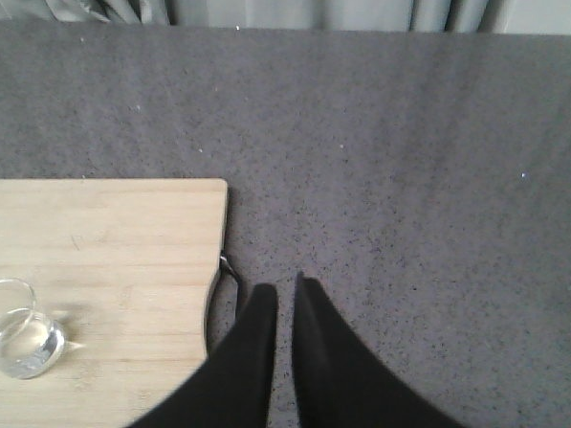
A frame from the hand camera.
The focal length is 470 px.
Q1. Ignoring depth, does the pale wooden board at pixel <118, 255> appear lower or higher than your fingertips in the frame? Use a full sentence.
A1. The pale wooden board at pixel <118, 255> is higher in the frame.

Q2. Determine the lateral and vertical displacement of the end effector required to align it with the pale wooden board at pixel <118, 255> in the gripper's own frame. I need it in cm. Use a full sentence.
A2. The sideways and vertical offset from the gripper's axis to the pale wooden board at pixel <118, 255> is 14.2 centimetres to the left and 12.0 centimetres down.

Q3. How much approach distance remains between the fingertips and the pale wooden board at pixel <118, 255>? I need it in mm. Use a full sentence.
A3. For the fingertips to be even with the pale wooden board at pixel <118, 255>, the arm must advance 253 millimetres.

